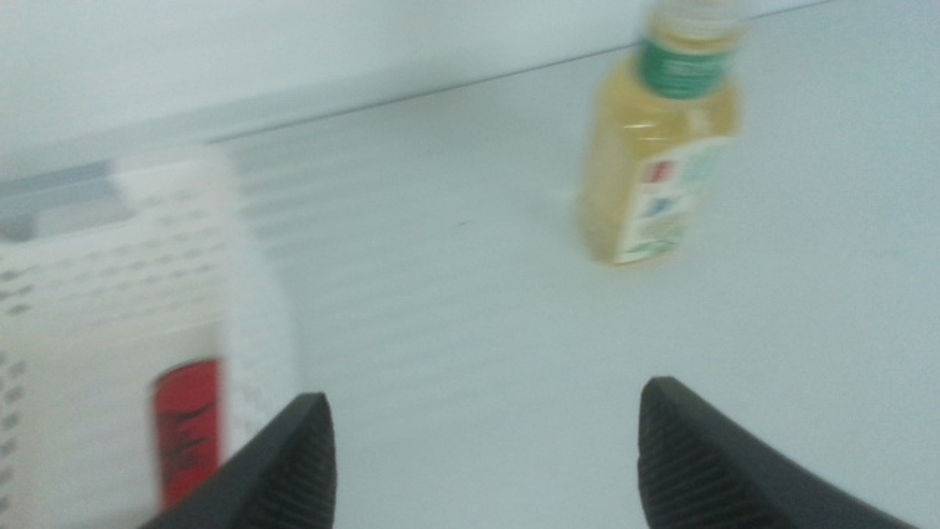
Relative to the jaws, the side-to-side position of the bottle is 9.0 centimetres right.
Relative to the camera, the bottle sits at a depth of 31.6 centimetres.
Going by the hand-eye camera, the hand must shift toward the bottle up.
